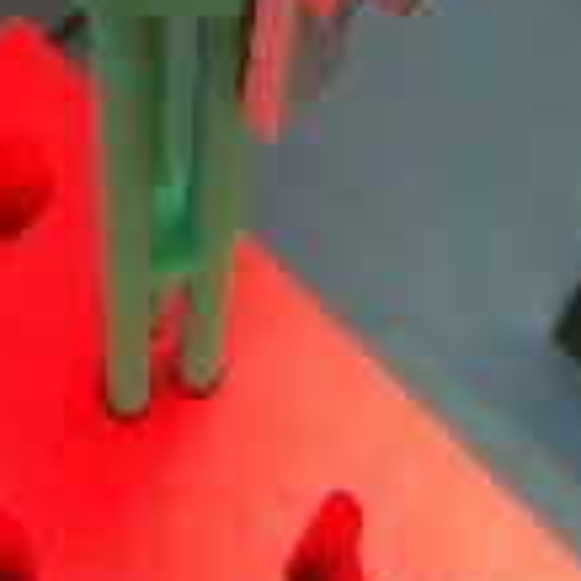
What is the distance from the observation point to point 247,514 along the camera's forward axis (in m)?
0.225

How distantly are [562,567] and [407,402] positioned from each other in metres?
0.048

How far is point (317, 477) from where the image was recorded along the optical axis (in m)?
0.234

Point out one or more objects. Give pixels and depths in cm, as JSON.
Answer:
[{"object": "prongs", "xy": [151, 237], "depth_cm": 17.4}]

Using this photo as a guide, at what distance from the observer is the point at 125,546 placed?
0.215 m

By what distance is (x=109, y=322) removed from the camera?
191 mm

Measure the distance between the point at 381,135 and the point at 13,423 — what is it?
0.193 metres

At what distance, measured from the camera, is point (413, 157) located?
35.7 centimetres

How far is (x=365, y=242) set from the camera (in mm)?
334

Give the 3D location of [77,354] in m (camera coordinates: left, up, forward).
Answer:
(0.060, -0.014, 0.234)

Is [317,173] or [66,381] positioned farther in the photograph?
[317,173]

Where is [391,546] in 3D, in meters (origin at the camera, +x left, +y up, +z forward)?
(-0.025, -0.049, 0.230)

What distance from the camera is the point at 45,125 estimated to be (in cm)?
26.6

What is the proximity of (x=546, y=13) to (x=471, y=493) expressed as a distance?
230 millimetres

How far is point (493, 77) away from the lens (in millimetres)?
385

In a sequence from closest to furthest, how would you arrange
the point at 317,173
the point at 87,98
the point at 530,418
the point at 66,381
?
1. the point at 66,381
2. the point at 87,98
3. the point at 530,418
4. the point at 317,173

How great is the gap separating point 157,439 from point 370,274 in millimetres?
124
